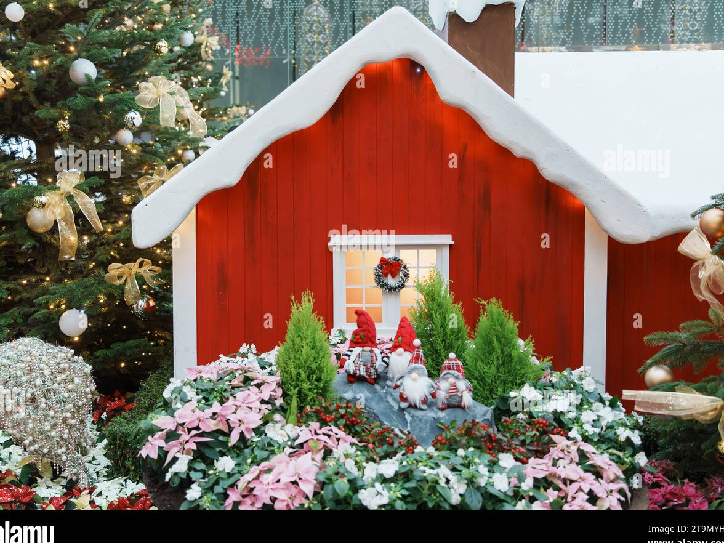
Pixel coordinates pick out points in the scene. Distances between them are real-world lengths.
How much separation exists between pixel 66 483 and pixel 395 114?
15.0 ft

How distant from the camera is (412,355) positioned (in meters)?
4.53

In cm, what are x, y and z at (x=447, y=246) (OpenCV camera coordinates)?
(84, -24, 561)

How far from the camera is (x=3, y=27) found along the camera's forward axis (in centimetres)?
643

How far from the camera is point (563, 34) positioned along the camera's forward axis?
12.4m

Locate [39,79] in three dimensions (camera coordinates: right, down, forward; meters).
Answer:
(-3.66, -2.18, 6.47)

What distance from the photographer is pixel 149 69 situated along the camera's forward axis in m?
7.05

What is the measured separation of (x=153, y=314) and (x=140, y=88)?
10.0 ft

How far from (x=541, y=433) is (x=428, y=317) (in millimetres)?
1317

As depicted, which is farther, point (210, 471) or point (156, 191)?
point (156, 191)

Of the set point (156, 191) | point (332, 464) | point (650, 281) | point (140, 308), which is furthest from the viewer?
point (140, 308)

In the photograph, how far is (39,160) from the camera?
6.71m

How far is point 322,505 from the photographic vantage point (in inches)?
135

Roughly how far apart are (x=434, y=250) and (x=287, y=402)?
224 centimetres

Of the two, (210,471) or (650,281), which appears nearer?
(210,471)

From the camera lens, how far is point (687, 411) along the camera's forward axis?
371 cm

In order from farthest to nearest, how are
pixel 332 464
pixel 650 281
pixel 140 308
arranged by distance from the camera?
pixel 140 308
pixel 650 281
pixel 332 464

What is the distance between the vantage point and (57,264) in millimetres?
6687

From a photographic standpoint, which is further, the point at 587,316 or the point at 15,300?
the point at 15,300

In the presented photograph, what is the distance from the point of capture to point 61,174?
600cm

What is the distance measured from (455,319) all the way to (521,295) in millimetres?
1063

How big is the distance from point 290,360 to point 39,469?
266cm

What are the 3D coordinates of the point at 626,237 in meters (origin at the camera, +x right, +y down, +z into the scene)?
(2.33, -0.30, 5.03)
